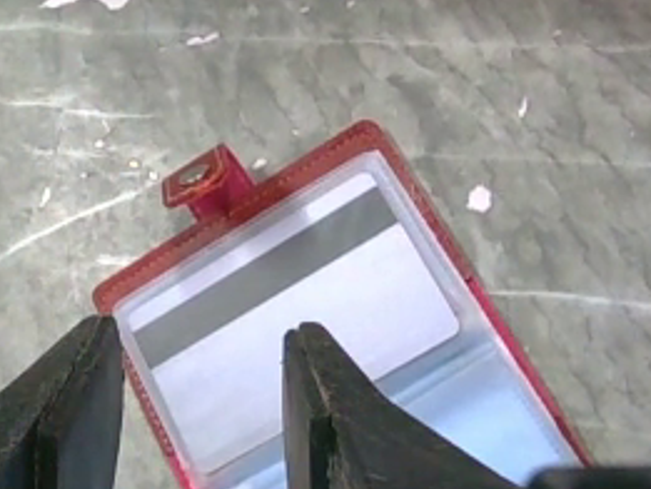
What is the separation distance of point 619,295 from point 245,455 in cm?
11.3

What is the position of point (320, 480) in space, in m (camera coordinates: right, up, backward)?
(-0.001, -0.024, -0.101)

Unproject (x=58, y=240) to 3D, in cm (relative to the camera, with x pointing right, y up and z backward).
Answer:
(-8.8, 0.1, -31.6)

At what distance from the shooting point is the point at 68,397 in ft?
0.369

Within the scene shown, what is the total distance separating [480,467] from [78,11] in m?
0.281

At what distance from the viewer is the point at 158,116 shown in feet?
1.042

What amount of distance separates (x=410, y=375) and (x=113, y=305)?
9.4 centimetres

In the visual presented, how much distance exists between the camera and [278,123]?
0.308 metres

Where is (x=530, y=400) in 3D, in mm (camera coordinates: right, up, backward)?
(55, -42, -273)

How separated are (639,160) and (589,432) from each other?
0.251ft

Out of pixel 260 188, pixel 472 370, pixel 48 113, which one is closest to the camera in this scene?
pixel 472 370

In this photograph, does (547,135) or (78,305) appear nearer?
(547,135)

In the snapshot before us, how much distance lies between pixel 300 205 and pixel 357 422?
0.194 metres

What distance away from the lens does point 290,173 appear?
0.299 meters

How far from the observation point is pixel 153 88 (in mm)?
320

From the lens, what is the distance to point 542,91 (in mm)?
291

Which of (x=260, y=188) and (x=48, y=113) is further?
(x=48, y=113)

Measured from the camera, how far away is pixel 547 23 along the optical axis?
11.60 inches

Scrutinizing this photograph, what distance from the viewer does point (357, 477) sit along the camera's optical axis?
0.085m

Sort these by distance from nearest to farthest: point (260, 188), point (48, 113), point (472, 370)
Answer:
point (472, 370), point (260, 188), point (48, 113)

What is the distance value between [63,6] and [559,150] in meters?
0.175

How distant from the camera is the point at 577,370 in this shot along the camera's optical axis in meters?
0.273
